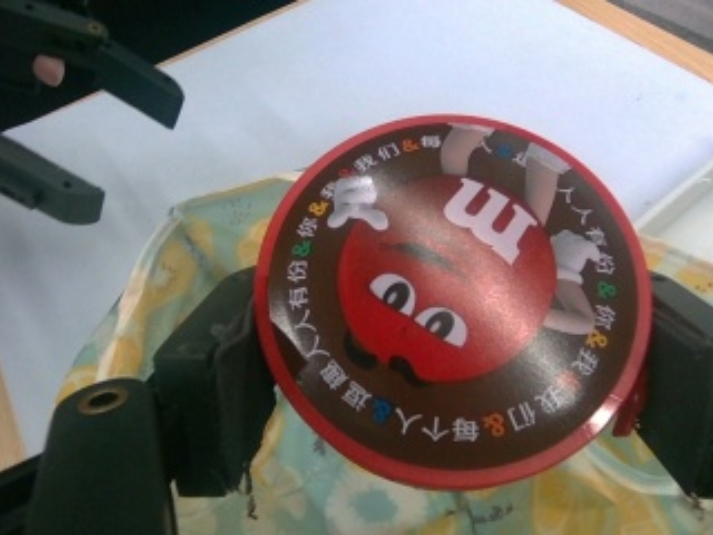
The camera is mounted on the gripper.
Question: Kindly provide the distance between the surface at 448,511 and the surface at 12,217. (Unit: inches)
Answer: 13.7 inches.

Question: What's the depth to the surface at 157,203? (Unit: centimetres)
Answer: 34.8 centimetres.

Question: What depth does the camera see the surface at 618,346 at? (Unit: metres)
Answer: 0.060 metres.

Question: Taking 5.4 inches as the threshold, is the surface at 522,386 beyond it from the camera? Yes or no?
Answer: No.

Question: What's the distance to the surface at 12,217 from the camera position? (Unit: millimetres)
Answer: 360 millimetres.

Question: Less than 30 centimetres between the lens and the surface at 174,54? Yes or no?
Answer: No.

